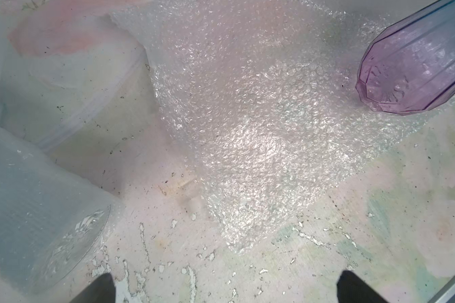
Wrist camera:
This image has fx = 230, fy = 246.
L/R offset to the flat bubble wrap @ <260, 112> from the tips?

0.043 m right.

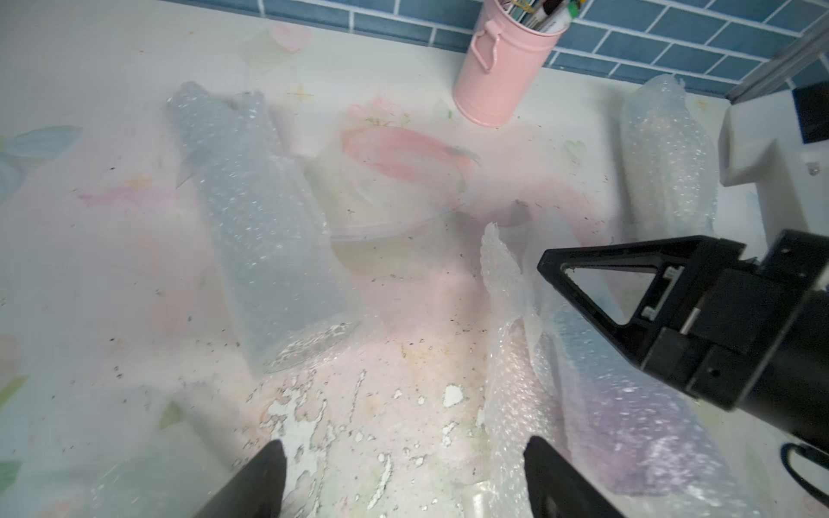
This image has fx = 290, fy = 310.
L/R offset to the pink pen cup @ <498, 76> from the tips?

0.110 m right.

